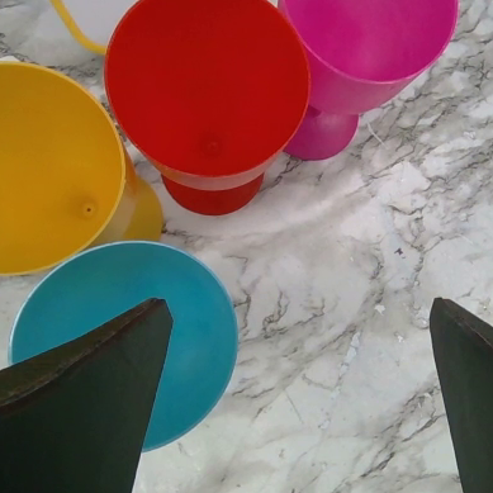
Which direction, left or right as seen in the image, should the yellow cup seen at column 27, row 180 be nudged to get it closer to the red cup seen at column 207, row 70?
right

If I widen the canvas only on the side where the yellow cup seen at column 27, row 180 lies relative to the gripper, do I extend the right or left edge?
left

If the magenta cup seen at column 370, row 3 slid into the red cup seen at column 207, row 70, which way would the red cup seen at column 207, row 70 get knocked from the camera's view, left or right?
left

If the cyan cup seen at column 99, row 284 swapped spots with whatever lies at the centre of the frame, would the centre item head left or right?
left

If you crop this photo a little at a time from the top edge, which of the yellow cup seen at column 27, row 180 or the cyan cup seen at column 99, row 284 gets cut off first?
the yellow cup

